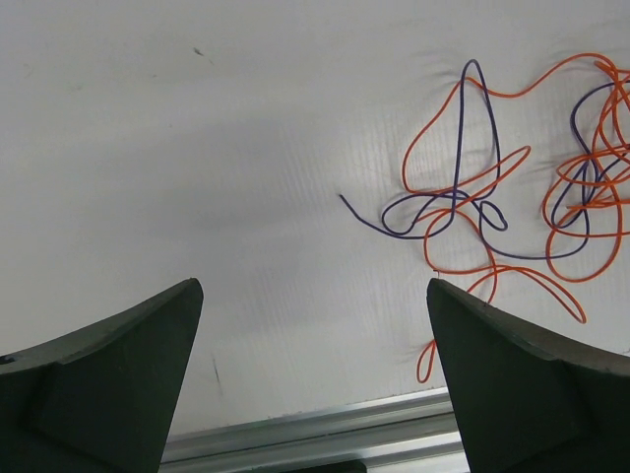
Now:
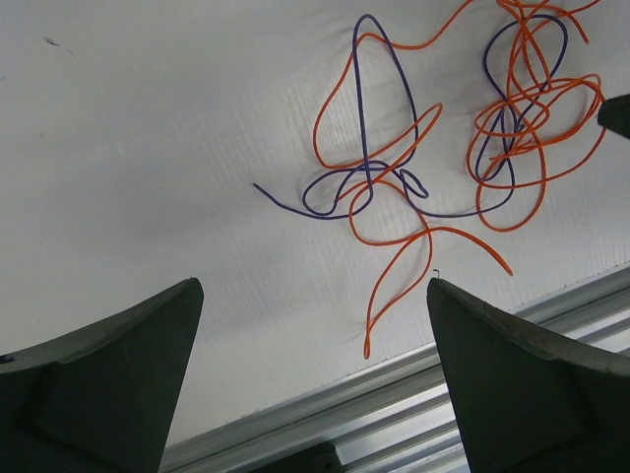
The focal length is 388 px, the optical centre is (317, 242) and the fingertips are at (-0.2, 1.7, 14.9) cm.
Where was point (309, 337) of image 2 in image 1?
[364, 350]
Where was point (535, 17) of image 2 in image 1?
[628, 82]
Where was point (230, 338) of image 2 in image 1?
[282, 336]
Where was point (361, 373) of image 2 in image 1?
[407, 398]
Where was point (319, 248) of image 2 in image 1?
[388, 266]
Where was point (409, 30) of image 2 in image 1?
[505, 79]
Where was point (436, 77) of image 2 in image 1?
[524, 125]
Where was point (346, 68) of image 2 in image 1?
[444, 104]
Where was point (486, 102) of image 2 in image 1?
[569, 154]
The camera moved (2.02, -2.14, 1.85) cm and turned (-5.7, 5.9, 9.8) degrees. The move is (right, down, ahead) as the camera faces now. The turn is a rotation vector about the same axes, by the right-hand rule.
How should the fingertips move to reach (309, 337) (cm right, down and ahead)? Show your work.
In image 1: (364, 350)
Lens distortion: small
Without the rotation = (364, 350) rotated by (5.7, -5.9, -9.8) degrees = (337, 303)
Shift in y = 303 - 337 = -34 px
Pixels from centre = 303 - 242 = 61 px
Depth = (focal length * move down - pixels from centre * move ahead) / shift = (388 * (-2.14) - 61 * 1.85) / (-34) = (-830.32 - 112.85) / (-34) = -943.17 / (-34) = 27.7 cm
Right of the camera = (x - centre x) * depth / focal length = (309 - 317) * 27.7 / 388 = -0.6 cm
Down from the camera = (y - centre y) * depth / focal length = (337 - 242) * 27.7 / 388 = 6.8 cm
Offset = (right, down, depth) - fingertips = (-0.6, 6.8, 27.7) - (-0.2, 1.7, 14.9) = (-0.4, 5.1, 12.8) cm
Is that point where the fingertips would close? no
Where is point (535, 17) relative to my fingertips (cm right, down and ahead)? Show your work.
In image 1: (628, 82)
Lens distortion: small
Without the rotation = (628, 82) rotated by (5.7, -5.9, -9.8) degrees = (548, 1)
Shift in y = 1 - 17 = -16 px
Pixels from centre = 1 - 242 = -241 px
Depth = (focal length * move down - pixels from centre * move ahead) / shift = (388 * (-2.14) - (-241) * 1.85) / (-16) = (-830.32 - (-445.85)) / (-16) = -384.47 / (-16) = 24.0 cm
Right of the camera ~ 13.7 cm
Down from the camera ~ -14.2 cm
Offset = (right, down, depth) - fingertips = (13.7, -14.2, 24.0) - (-0.2, 1.7, 14.9) = (13.9, -15.9, 9.1) cm
Is that point where the fingertips would close? no
